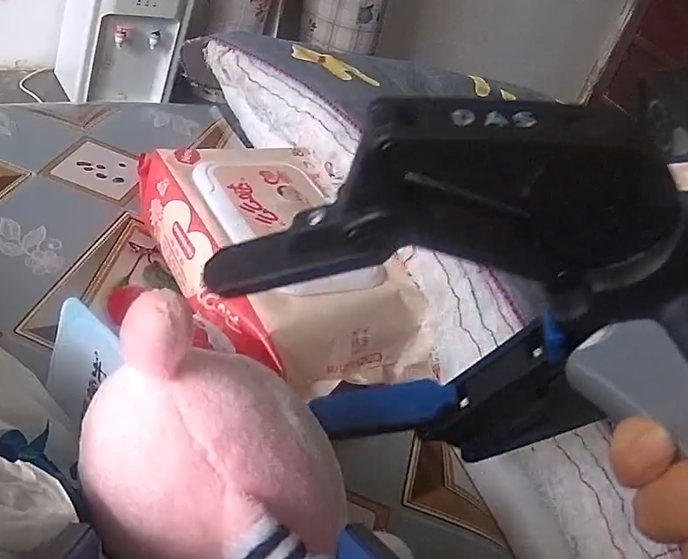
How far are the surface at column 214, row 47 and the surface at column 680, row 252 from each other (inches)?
Straight line: 18.5 inches.
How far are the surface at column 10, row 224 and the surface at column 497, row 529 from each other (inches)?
Straight line: 12.7 inches.
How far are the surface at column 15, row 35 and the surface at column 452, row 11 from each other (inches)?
Straight line: 57.1 inches.
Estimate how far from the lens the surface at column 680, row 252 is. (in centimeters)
Somewhere near 16.4 centimeters.
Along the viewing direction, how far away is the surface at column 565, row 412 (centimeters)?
The camera is 22.7 centimeters from the surface at column 565, row 412.
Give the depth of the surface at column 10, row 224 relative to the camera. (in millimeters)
About 354 millimeters from the camera.
